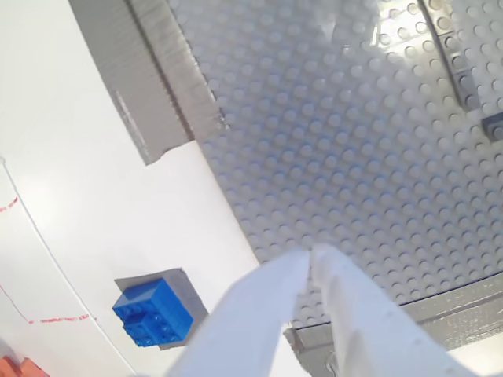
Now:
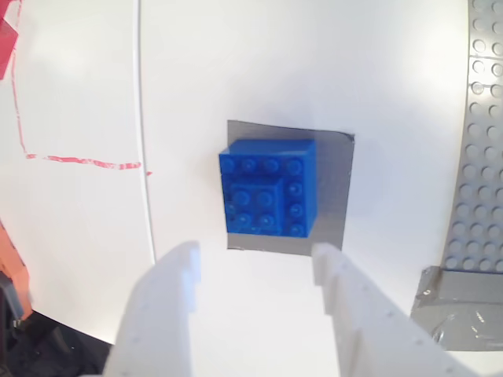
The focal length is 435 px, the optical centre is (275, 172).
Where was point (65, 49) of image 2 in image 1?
[13, 254]
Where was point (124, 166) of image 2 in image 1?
[81, 317]
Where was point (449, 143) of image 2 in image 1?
[244, 251]
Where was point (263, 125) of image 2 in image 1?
[133, 277]
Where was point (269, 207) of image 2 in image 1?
[145, 334]
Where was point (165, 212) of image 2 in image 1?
[116, 338]
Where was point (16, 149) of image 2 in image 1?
[20, 320]
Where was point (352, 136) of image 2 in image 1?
[180, 269]
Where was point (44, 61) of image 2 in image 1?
[6, 264]
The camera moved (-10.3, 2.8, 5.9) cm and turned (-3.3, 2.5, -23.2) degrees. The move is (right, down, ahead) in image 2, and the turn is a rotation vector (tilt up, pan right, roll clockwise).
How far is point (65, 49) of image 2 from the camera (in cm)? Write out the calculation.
In image 1: (13, 254)
Lens distortion: too large to triangulate
Depth ≈ 18.8 cm
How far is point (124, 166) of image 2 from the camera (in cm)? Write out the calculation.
In image 1: (81, 317)
Lens distortion: too large to triangulate
Depth ≈ 19.7 cm
